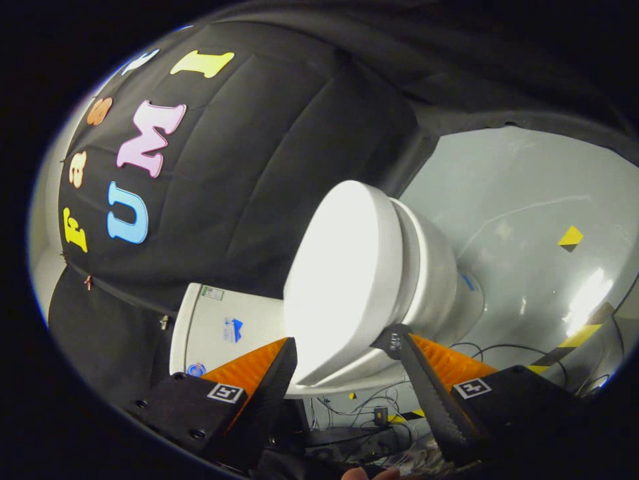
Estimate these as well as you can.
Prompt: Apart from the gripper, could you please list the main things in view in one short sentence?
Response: In view are a toilet, a dark curtain, colourful letters, some cables, and yellow and black tape.

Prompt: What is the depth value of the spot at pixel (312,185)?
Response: 84.6 cm.

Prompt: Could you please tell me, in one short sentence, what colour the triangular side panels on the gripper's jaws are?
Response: The triangular side panels on the gripper's jaws are orange.

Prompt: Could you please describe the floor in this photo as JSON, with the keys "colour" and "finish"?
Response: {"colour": "grey", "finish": "shiny"}

